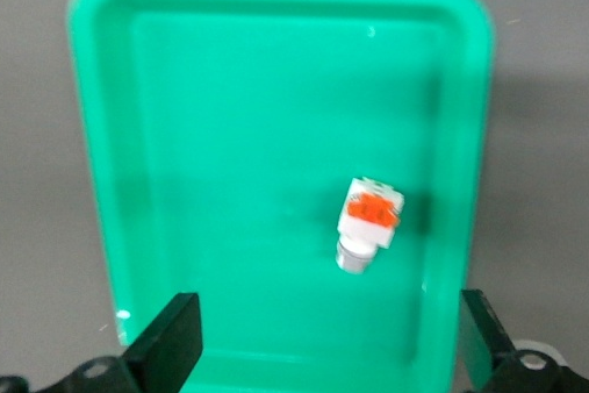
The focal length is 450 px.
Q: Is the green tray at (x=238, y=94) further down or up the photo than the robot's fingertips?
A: up
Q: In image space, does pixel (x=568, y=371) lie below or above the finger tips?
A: below
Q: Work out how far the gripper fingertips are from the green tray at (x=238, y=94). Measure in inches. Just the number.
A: 8.0
